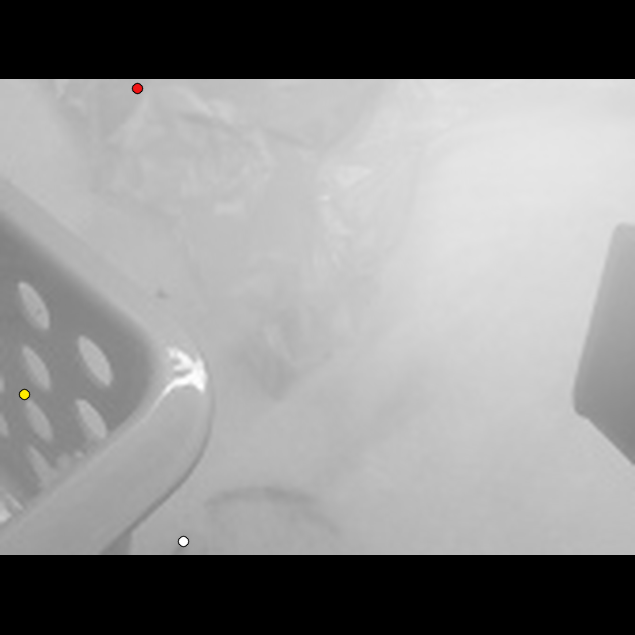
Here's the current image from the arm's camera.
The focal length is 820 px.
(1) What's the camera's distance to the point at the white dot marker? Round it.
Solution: Somewhere near 18 cm.
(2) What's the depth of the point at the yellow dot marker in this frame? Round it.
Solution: Roughly 15 cm.
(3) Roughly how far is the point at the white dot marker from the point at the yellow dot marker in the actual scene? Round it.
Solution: About 5 cm.
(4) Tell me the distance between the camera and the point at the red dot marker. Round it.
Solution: 28 cm.
